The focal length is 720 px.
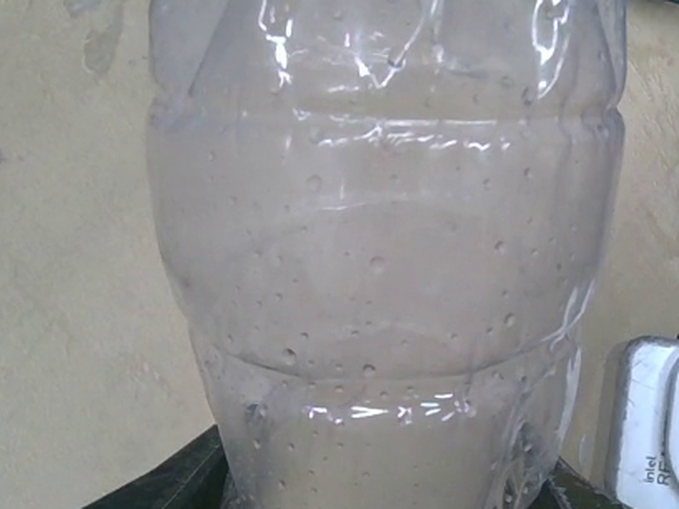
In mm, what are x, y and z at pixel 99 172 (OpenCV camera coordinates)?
(-101, -34, 320)

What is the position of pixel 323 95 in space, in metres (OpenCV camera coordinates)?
(-0.002, -0.018, 0.084)

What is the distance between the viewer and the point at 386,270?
3.33 inches

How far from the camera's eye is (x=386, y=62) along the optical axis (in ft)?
0.273

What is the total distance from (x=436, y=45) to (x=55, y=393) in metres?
0.262

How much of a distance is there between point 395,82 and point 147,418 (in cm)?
24.9

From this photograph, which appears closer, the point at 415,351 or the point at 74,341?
the point at 415,351

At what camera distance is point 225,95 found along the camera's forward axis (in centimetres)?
8.7

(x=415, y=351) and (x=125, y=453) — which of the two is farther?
(x=125, y=453)

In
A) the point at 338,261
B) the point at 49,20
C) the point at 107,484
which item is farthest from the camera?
the point at 49,20

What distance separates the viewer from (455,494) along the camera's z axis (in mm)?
96

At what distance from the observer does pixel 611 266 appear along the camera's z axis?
337mm

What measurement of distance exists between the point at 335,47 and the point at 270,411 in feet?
0.151

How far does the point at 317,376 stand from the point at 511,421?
0.028m

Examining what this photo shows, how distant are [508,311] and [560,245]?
1.0 cm

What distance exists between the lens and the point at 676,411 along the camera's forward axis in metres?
0.148

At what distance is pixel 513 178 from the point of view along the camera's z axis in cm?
8.4

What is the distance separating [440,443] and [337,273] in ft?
0.088

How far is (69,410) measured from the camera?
0.298 m

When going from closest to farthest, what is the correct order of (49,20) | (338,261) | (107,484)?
(338,261), (107,484), (49,20)

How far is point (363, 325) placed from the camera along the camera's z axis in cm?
8.6

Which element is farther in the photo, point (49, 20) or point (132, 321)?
point (49, 20)

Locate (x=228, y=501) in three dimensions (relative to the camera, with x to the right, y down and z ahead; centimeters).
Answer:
(-1.8, 4.2, 12.0)
